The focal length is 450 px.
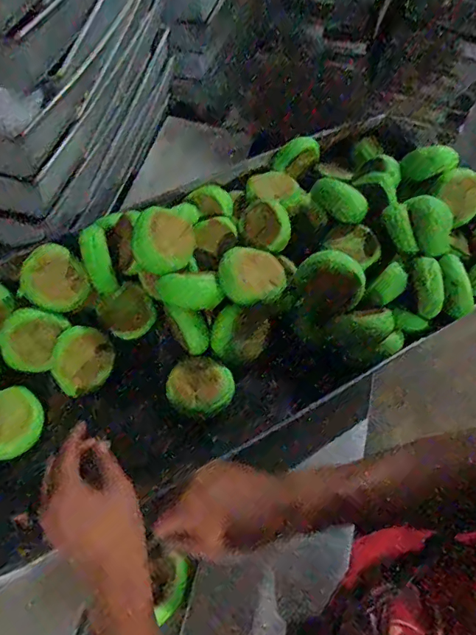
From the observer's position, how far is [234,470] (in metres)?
0.56

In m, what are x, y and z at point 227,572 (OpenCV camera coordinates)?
(-0.012, 0.288, 0.512)

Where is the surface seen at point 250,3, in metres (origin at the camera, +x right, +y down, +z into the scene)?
(0.018, -0.475, 0.685)

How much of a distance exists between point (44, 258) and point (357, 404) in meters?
0.44

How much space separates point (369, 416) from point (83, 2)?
704 millimetres

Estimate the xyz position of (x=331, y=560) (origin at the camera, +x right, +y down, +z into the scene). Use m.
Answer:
(0.103, 0.269, 0.502)

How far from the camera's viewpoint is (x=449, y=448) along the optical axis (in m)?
0.47

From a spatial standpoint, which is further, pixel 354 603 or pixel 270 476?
pixel 270 476

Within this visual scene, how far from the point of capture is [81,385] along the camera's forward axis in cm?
58.0

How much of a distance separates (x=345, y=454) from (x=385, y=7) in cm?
53.5

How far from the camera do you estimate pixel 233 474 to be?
561mm

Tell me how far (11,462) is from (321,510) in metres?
0.37

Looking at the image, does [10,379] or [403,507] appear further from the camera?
[10,379]

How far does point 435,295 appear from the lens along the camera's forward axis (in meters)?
0.58

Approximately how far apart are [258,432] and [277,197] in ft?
1.09

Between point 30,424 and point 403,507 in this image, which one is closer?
point 403,507

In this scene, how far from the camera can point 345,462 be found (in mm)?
564

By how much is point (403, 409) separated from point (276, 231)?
0.29 m

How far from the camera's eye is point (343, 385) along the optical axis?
578 mm

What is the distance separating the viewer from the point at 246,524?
0.54 m

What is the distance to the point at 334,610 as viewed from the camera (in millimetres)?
478
